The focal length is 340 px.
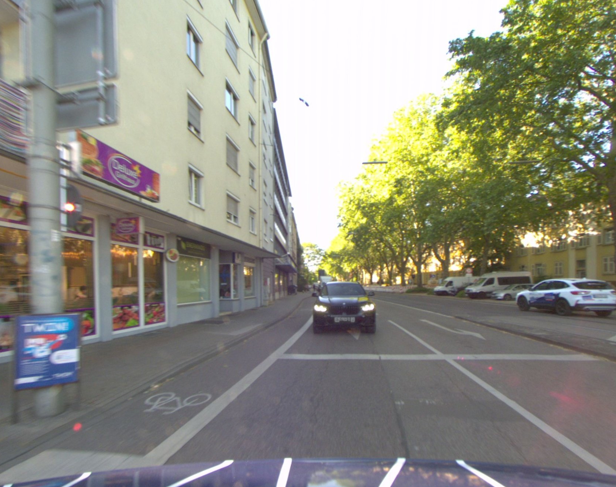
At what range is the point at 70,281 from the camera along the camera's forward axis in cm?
1139

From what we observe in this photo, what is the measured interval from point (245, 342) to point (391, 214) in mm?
42002

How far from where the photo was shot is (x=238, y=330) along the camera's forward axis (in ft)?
36.1

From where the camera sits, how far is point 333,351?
8875 millimetres

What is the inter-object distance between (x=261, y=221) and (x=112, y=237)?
42.9 ft

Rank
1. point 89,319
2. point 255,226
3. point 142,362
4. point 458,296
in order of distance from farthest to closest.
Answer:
point 458,296, point 255,226, point 89,319, point 142,362

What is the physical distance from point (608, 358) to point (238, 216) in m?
15.2

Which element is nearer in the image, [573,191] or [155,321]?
[155,321]

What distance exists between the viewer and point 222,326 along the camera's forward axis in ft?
40.0

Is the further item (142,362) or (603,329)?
(603,329)

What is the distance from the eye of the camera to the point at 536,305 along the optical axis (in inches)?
664

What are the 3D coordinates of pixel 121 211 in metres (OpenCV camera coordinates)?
(-4.13, -0.68, 7.25)

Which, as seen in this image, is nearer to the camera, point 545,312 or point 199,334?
point 199,334

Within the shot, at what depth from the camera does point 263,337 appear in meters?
10.6

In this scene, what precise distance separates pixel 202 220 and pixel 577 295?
15.7m

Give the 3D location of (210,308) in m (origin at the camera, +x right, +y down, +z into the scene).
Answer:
(-4.25, 2.79, 13.93)

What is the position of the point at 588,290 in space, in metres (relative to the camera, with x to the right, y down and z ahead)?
(11.22, 1.97, 14.12)

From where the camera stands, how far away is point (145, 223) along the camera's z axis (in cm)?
864

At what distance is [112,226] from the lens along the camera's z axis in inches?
314

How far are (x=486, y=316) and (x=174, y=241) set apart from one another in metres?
14.9

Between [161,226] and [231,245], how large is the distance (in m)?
4.71

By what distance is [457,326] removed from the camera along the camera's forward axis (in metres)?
13.6

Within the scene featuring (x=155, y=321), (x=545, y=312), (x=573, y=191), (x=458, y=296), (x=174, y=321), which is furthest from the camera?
(x=458, y=296)
